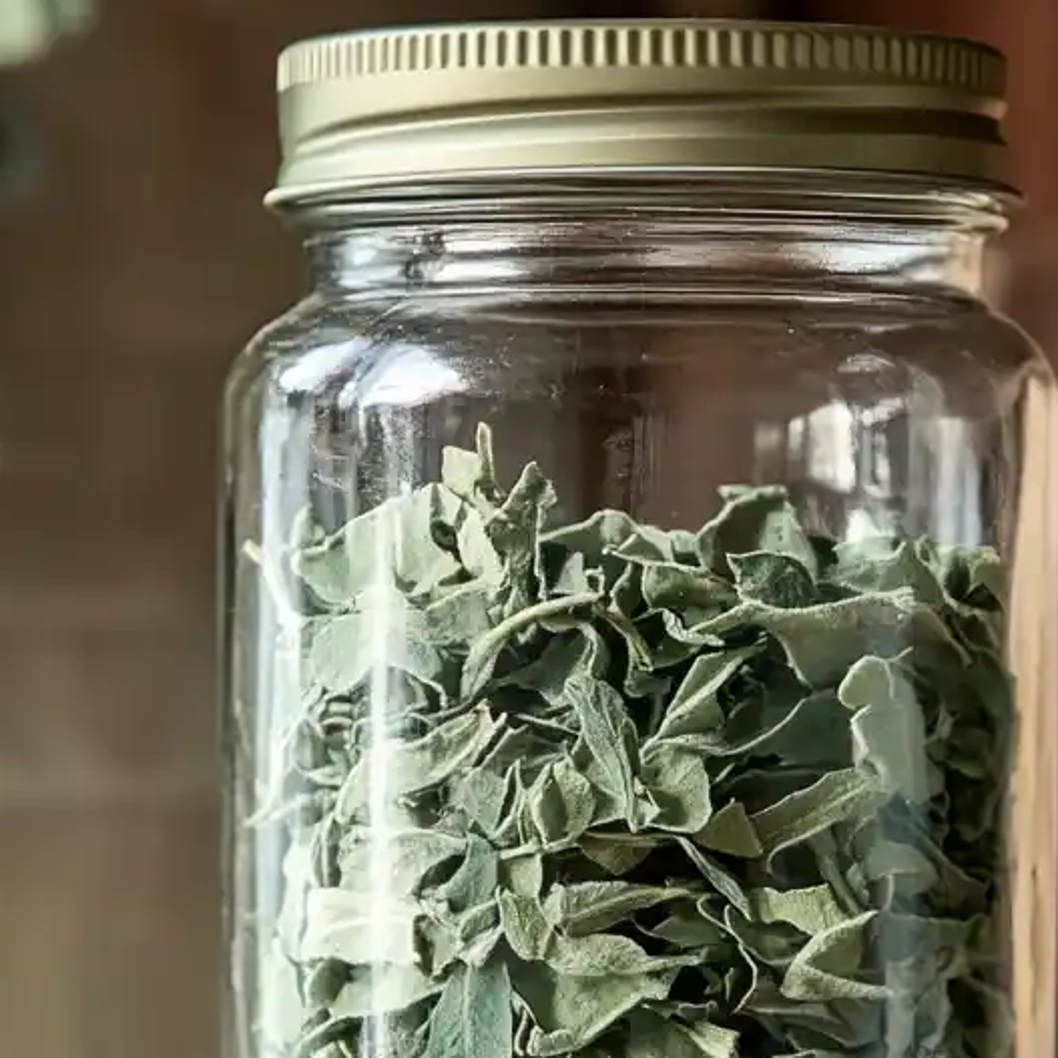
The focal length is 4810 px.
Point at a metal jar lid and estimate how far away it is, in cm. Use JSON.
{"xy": [631, 105], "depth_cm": 49.5}
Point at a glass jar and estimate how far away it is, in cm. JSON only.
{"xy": [645, 711], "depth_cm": 49.2}
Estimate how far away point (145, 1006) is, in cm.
65.0
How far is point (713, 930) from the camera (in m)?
0.490
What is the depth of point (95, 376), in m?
0.649
